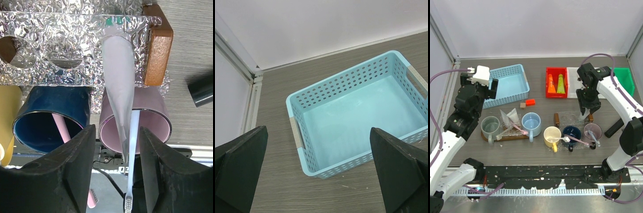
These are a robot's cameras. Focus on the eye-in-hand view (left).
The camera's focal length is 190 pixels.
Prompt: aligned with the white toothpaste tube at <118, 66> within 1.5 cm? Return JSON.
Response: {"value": false}

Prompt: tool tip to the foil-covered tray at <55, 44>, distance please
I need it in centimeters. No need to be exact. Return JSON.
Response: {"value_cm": 10}

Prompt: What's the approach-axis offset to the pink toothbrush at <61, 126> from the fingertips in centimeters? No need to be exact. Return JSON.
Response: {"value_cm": 6}

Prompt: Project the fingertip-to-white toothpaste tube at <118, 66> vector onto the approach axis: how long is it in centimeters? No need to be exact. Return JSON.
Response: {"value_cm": 4}

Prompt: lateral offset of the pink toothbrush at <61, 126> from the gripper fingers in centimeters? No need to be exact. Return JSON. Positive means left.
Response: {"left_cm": 7}

